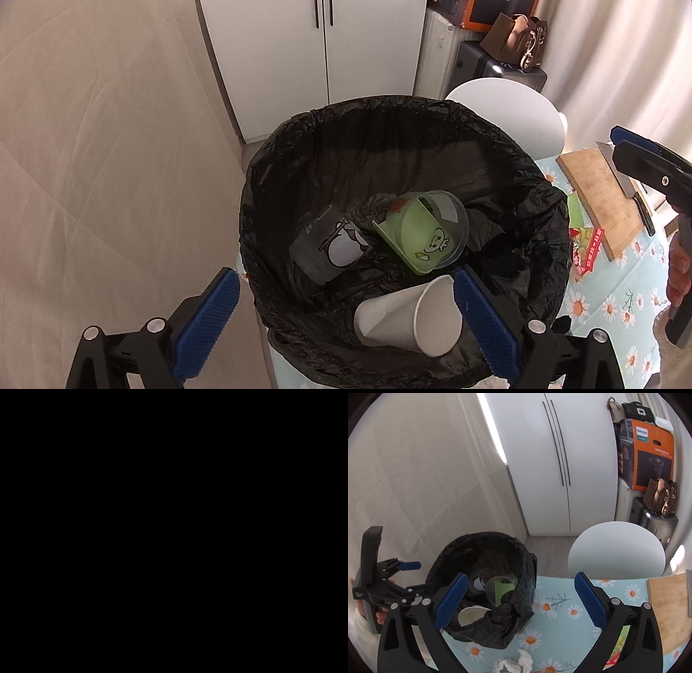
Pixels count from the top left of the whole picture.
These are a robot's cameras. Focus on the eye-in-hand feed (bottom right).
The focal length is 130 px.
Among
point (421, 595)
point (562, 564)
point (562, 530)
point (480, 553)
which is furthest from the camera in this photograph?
point (562, 530)

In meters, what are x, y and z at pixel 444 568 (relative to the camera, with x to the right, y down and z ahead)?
(-0.192, 0.082, 0.295)

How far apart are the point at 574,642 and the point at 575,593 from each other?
13.7cm

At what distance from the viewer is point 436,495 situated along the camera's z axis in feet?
1.655

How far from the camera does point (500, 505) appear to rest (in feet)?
3.311

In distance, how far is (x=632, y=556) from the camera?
32.3 centimetres

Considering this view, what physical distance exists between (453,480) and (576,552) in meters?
0.661

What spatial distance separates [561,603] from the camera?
0.303 m

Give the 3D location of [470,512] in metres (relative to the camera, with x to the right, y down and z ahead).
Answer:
(-0.283, -0.139, 0.726)

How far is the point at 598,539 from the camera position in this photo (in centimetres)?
38.2

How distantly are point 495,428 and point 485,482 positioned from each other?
588 mm

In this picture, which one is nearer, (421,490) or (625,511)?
(421,490)

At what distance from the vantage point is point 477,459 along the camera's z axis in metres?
0.737

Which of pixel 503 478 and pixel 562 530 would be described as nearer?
pixel 503 478

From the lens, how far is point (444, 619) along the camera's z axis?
0.205 ft

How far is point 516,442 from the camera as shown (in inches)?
36.59

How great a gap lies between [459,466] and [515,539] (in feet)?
2.043

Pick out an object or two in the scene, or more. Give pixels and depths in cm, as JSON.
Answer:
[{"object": "white chair", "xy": [617, 550], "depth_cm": 35.4}, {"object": "bin", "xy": [515, 610], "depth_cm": 15.2}]
